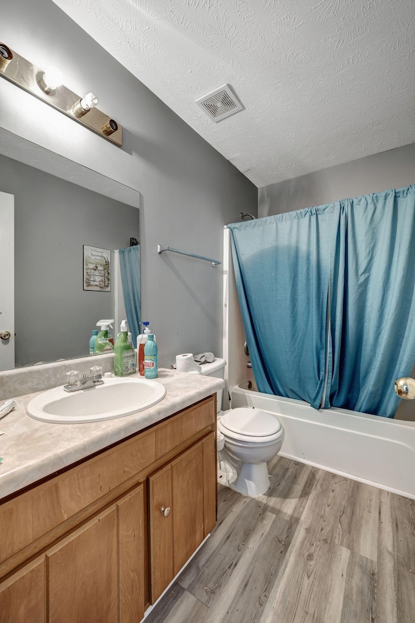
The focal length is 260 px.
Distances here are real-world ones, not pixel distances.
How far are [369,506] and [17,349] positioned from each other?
198 cm

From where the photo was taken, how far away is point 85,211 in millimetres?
1216

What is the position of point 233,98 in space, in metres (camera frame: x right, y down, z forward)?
(0.16, -1.27, 1.57)

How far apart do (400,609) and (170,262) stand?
1881 millimetres

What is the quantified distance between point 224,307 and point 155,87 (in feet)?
5.05

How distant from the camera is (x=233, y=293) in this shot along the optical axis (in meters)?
2.34

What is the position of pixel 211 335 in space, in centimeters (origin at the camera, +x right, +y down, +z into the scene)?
(3, 19, 213)

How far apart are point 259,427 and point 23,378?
1243 mm

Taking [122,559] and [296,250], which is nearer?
[122,559]

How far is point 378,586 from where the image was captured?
108cm

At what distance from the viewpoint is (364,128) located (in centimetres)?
181

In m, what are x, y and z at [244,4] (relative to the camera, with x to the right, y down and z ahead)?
(0.15, -1.27, 1.08)

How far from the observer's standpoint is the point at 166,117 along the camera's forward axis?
1.68m

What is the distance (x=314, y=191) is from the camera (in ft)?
8.01

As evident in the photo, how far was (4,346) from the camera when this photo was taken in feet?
3.15

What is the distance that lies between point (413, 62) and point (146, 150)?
1.44 metres

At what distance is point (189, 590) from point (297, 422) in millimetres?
1194

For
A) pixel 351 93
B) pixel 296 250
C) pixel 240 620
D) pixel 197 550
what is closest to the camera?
pixel 240 620

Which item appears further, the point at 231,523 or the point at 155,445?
the point at 231,523

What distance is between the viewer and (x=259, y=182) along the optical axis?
264 cm

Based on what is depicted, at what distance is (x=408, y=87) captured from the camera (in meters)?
1.46

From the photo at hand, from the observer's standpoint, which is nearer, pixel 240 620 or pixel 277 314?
pixel 240 620

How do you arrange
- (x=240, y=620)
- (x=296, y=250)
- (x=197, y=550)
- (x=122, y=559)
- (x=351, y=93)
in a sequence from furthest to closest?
(x=296, y=250)
(x=351, y=93)
(x=197, y=550)
(x=240, y=620)
(x=122, y=559)
